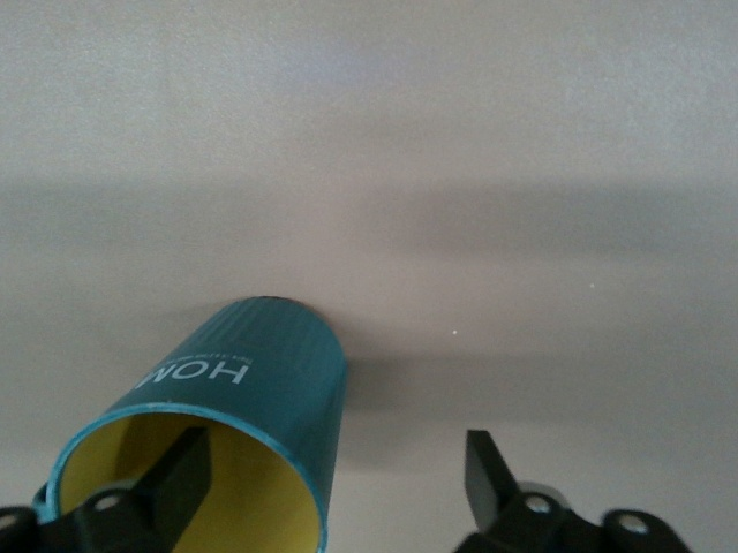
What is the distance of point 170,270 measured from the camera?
21.0 cm

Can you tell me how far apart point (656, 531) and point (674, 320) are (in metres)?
0.142

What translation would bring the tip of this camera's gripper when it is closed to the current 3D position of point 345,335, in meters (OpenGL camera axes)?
(-0.002, 0.032, -0.052)

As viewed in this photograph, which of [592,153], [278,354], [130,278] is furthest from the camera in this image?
[130,278]

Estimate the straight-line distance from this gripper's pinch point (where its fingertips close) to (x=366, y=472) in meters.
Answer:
0.089

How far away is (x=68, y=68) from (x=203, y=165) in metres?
0.066

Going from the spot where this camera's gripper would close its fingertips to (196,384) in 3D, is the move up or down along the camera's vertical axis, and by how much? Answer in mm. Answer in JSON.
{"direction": "up", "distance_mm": 28}

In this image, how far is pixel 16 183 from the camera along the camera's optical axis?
0.658ft

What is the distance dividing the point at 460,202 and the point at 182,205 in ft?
0.406

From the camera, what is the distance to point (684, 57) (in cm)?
17.2

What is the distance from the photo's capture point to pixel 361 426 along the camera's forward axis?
23.1 centimetres

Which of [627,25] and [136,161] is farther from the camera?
[136,161]

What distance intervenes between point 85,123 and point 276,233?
9.4cm

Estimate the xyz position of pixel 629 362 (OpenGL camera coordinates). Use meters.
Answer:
(0.123, -0.040, -0.213)

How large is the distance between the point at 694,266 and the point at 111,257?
0.267m

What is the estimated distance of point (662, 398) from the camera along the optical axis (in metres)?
0.217

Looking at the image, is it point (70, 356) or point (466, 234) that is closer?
point (466, 234)

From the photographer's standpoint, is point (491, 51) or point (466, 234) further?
point (466, 234)

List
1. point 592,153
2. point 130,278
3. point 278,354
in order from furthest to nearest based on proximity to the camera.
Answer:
point 130,278 → point 592,153 → point 278,354

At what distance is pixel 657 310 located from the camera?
0.204 metres

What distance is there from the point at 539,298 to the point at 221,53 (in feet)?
0.567

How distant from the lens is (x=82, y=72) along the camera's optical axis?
0.606 ft

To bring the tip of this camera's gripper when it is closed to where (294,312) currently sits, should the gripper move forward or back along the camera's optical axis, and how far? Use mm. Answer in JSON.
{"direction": "forward", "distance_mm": 38}

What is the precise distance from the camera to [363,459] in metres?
0.237

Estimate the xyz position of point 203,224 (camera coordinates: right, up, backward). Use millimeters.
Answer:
(-77, 25, -202)

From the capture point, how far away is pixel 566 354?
0.213 metres

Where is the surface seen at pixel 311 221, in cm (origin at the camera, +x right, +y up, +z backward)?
(-2.7, 2.5, -20.0)
